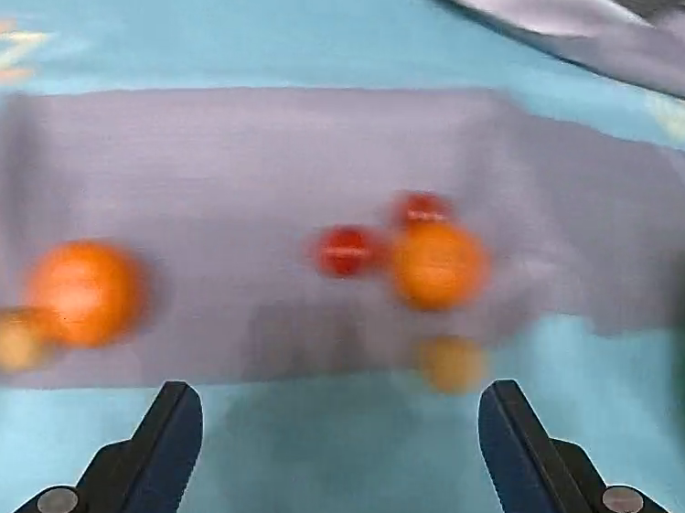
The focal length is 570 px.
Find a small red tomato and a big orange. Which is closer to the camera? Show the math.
Small red tomato: pixel (347, 251), depth: about 26.7 cm
Big orange: pixel (87, 288), depth: about 21.0 cm
Depths: 21.0 < 26.7
Closer to the camera: big orange
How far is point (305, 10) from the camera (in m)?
0.43
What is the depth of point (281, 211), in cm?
29.4
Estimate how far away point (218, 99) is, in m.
0.30
